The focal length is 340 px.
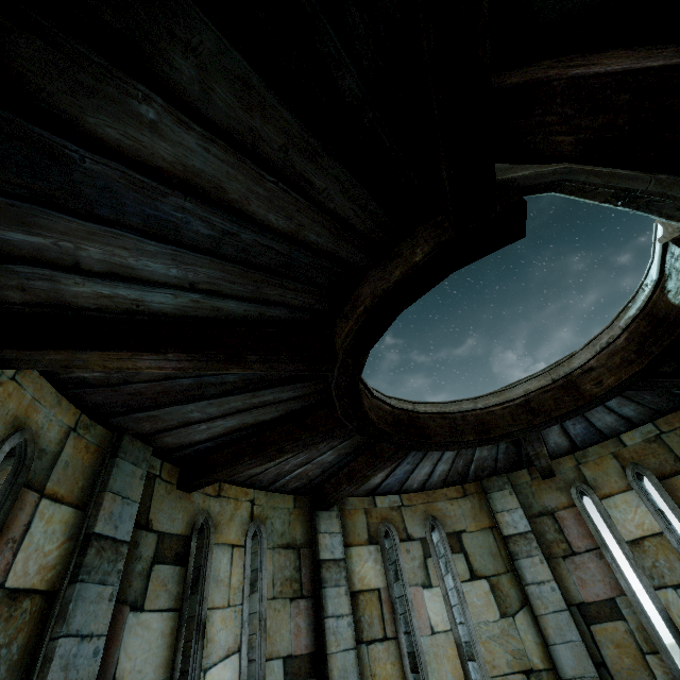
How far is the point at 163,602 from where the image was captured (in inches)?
147

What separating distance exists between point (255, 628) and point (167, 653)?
1.25 m

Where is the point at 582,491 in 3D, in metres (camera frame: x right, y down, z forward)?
(4.32, 2.70, 6.05)

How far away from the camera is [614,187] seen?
1.75 metres

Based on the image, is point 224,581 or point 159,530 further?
point 224,581

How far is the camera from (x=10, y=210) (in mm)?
1955

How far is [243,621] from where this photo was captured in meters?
4.35

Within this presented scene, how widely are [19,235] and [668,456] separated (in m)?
8.29

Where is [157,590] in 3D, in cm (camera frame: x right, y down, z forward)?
(-201, 275, 374)

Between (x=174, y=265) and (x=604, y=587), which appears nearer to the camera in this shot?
(x=174, y=265)

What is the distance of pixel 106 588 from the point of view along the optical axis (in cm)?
311

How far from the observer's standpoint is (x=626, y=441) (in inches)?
231

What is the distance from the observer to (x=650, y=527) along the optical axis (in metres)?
5.27

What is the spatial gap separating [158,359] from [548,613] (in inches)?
266

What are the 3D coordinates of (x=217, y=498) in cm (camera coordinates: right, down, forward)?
(-179, 232, 497)

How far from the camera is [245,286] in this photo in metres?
2.56

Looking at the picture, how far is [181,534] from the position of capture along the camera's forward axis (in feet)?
14.0

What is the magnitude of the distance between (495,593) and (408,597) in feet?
4.83

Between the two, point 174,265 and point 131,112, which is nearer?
point 131,112

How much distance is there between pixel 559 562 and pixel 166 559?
6.04 metres

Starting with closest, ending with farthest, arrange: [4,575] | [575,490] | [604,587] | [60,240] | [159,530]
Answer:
1. [60,240]
2. [4,575]
3. [159,530]
4. [604,587]
5. [575,490]

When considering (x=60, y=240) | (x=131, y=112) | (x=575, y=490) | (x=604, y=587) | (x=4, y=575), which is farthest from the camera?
(x=575, y=490)

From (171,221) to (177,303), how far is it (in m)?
0.68
